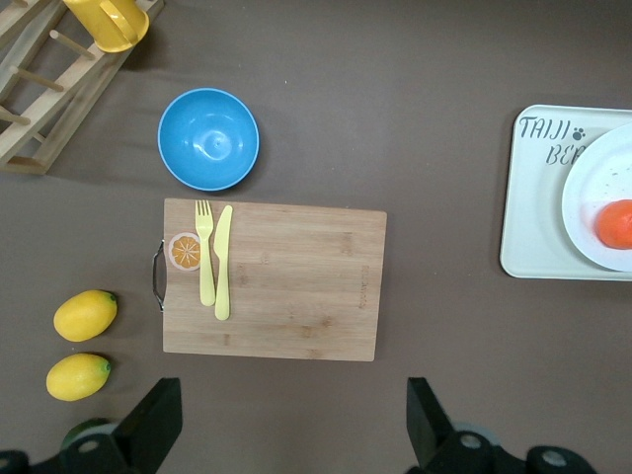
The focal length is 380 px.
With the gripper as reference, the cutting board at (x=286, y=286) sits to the left.
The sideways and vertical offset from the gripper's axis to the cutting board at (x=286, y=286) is 1.6 inches left and 1.7 inches down.
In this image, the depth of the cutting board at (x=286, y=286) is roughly 23.0 inches.
